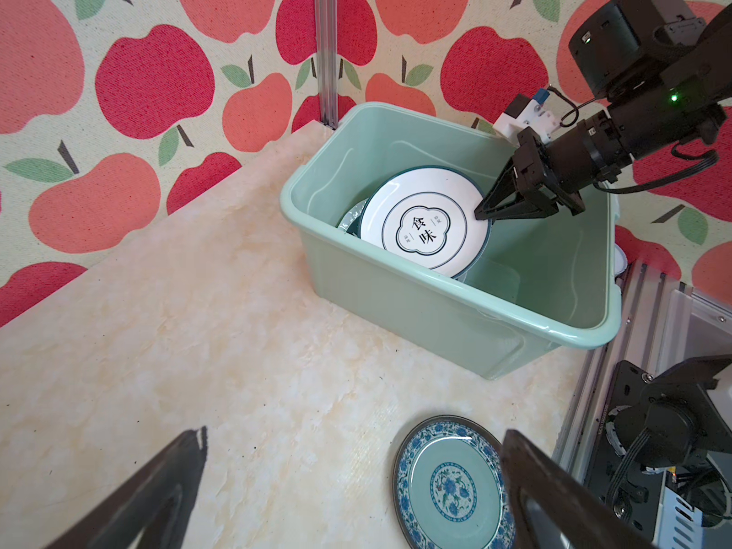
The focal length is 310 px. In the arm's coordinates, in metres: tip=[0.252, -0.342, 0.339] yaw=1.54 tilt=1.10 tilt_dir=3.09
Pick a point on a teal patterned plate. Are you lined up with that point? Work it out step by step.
Teal patterned plate: pixel (450, 494)
Spot straight below the gripper: (342, 493)
Error right in the picture ≈ 0.125 m
Error up in the picture ≈ -0.002 m
Picture right, in the arm's axes = (cos(yaw), sin(yaw)) = (cos(1.54), sin(1.54)) = (0.031, 1.000)
Picture up, in the arm's axes = (-sin(yaw), cos(yaw)) = (-1.000, 0.031)
Move = error right × picture right + error up × picture up = 0.125 × (0.031, 1.000) + (-0.002) × (-1.000, 0.031) = (0.006, 0.125) m
Goal = tip + move = (0.252, -0.342) + (0.006, 0.125) = (0.258, -0.217) m
Length of the move = √(0.006² + 0.125²) = 0.125 m
Lined up (within 0.02 m)? 0.125 ≥ 0.02, so no
